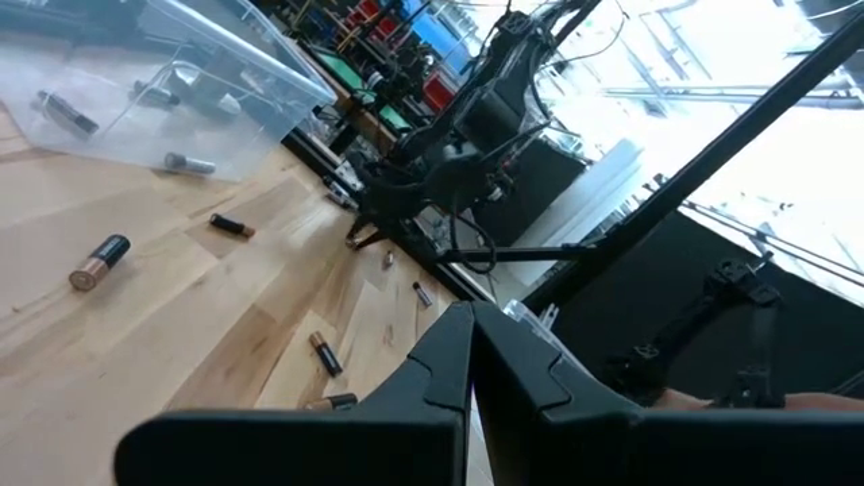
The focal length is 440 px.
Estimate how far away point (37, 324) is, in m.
0.231
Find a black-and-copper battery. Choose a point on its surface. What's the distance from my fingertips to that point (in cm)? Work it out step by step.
Where the fingertips would meet: at (475, 322), depth ≈ 11.0 cm
Black-and-copper battery: at (105, 255), depth ≈ 27.8 cm
Ahead = object depth − fingertip depth = 27.8 − 11.0 = 16.8 cm
Right of the fingertips ≈ -22.2 cm
Down from the fingertips ≈ -1.3 cm
Distance = √(ahead² + right² + down²) = √(16.8² + (-22.2)² + (-1.3)²) = 27.9 cm
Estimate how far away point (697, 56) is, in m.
4.566
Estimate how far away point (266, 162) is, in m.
0.633
